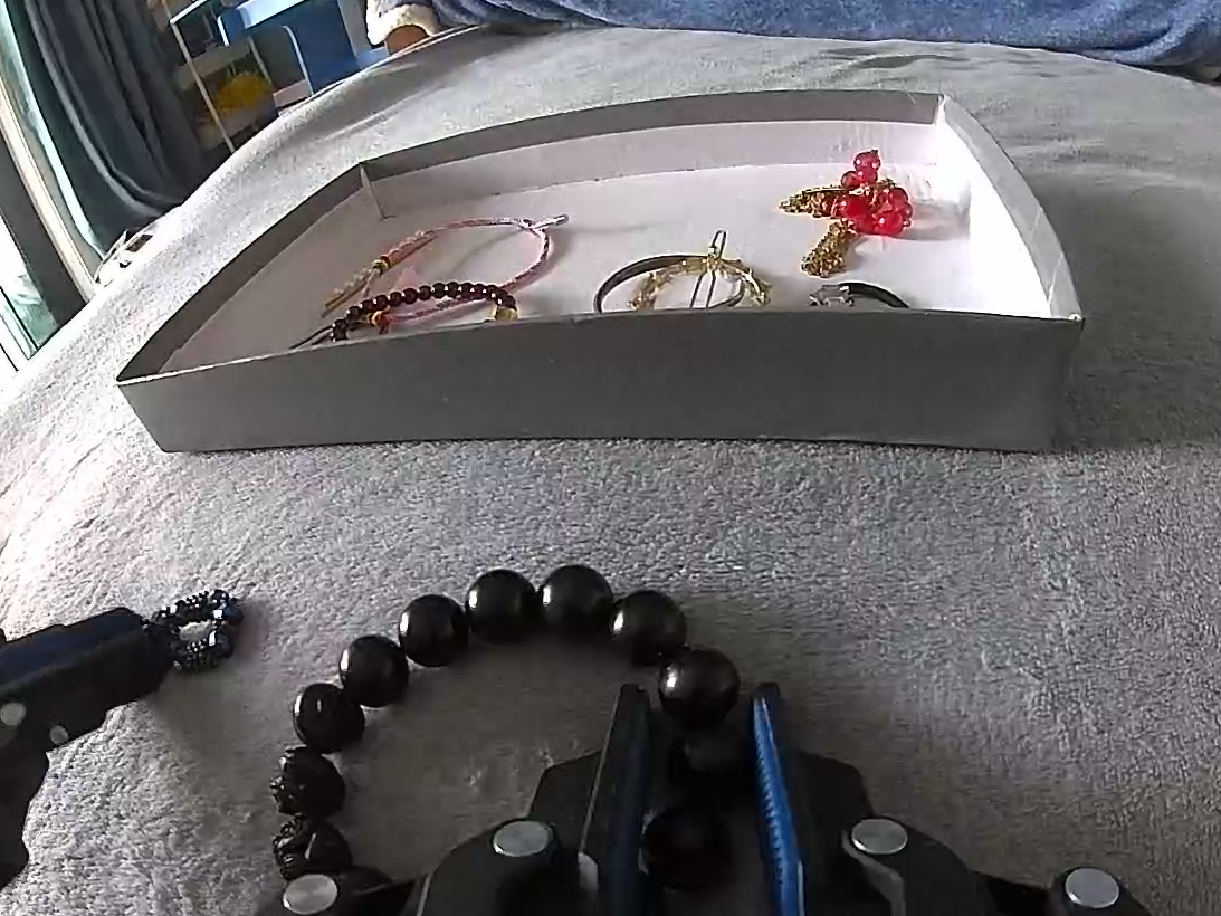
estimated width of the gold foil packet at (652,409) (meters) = Can't see any gold foil packet.
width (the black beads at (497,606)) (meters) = 0.015
